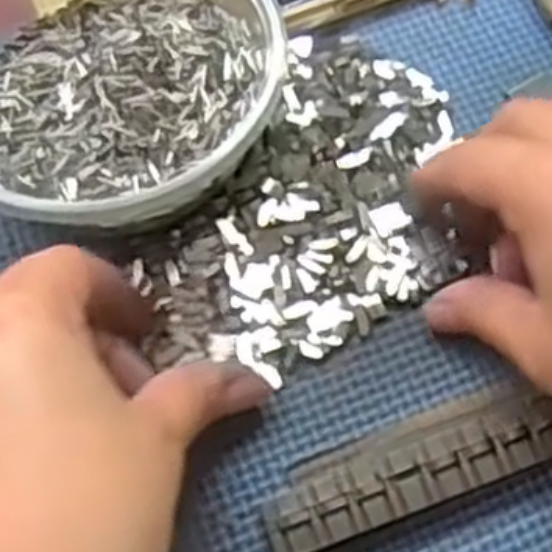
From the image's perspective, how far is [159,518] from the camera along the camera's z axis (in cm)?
26.0

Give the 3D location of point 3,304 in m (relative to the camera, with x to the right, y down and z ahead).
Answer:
(-0.064, 0.007, 0.261)

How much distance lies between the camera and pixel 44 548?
0.780 ft

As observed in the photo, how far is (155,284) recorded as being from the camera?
0.339 m

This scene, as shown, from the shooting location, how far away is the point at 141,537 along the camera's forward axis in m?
0.254

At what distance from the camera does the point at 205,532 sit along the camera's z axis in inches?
12.21

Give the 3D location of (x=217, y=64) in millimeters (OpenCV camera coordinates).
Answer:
(-19, -68, 347)

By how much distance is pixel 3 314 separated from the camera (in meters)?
0.259

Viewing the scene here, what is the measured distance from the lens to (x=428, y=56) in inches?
15.12

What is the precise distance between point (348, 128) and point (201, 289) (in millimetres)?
74

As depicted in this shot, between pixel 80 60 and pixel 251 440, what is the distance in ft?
0.463

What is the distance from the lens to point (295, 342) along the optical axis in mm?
333

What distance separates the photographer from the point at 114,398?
26.9cm

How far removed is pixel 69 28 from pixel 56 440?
17.5 centimetres

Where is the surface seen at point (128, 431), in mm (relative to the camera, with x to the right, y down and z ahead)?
(-35, 38, 264)

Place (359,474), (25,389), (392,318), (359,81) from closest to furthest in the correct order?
1. (25,389)
2. (359,474)
3. (392,318)
4. (359,81)

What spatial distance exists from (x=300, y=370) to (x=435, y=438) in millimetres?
49

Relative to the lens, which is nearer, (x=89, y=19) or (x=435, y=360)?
(x=435, y=360)

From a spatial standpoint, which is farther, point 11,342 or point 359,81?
point 359,81

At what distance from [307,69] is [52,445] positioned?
18.3cm

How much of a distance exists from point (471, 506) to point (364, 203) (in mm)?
103

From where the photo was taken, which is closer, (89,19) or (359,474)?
(359,474)

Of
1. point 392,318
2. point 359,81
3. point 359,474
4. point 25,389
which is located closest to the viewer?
point 25,389
